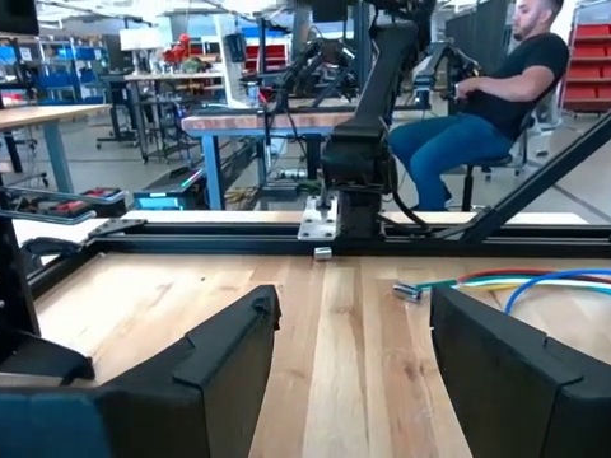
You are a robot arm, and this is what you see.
(1) Tell me the distance from the viewpoint to point (577, 276). Tell me briefly.
Solution: Roughly 45.5 centimeters from the viewpoint.
(2) What's the z-distance of point (556, 331) from the camera? Tell me briefly.
Solution: Somewhere near 37.2 centimeters.
(3) Point (73, 266) — depth? Tell me briefly.
Solution: Depth: 52.8 centimeters.
(4) Checking: how far is point (237, 255) from my camera right now? Tell me briefly.
Solution: Around 55.6 centimeters.
(5) Between point (565, 246) and point (293, 194), which is nearer the lens? Tell me briefly.
Solution: Closer: point (565, 246)
